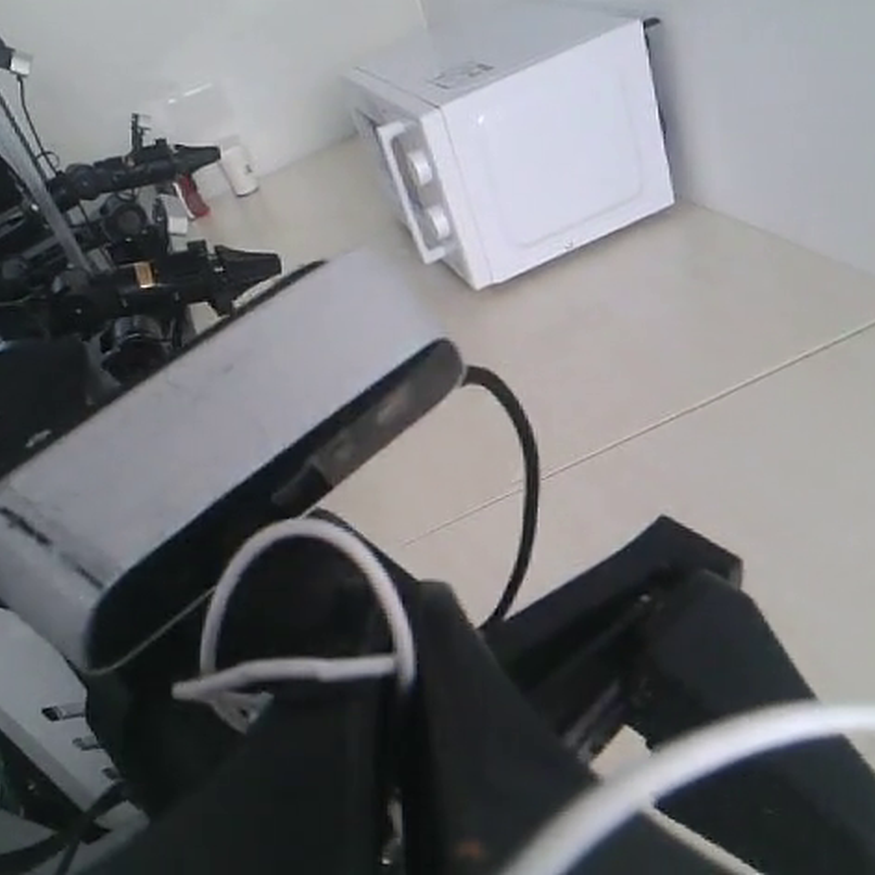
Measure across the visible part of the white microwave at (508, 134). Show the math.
True span: about 36.2 cm
Endpoints: (391, 187), (651, 70)
Span in pixels = sqrt((651 - 391)^2 + (187 - 70)^2) = 285 px
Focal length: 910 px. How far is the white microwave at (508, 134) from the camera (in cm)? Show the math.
Depth = focal length * true span / span in pixels = 910 * 36.2 / 285 = 115.6 cm
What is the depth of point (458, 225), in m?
1.153
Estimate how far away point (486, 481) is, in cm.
88.4
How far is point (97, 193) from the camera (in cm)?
146.1
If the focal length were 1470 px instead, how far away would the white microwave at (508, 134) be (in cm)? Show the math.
Depth = focal length * true span / span in pixels = 1470 * 36.2 / 285 = 186.7 cm
